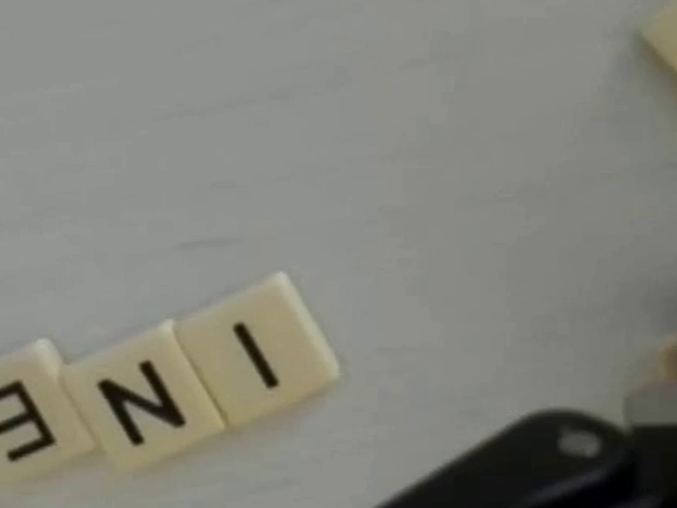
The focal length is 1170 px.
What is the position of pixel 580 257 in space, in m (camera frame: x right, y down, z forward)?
(0.035, 0.001, 0.168)

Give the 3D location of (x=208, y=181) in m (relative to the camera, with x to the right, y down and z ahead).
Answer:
(-0.018, -0.011, 0.175)

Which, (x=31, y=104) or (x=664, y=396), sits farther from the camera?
(x=31, y=104)

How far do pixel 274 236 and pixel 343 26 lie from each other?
0.107ft

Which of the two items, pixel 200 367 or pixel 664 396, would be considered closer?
pixel 664 396

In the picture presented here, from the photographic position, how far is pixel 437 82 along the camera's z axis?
0.164 meters

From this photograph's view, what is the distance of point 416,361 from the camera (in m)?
0.178

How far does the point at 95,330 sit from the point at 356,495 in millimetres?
47

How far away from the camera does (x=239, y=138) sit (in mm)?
172

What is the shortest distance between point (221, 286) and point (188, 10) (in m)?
0.040

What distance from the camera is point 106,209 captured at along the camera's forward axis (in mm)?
179

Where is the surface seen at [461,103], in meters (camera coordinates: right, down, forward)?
(0.017, -0.021, 0.165)

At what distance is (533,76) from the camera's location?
162 mm

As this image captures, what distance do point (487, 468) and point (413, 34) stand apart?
70 millimetres

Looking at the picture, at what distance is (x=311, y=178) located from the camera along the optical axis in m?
0.172

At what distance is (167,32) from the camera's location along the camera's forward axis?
169 mm

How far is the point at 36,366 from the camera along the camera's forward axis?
0.618ft

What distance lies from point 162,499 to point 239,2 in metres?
0.079

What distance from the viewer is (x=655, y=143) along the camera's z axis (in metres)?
0.161
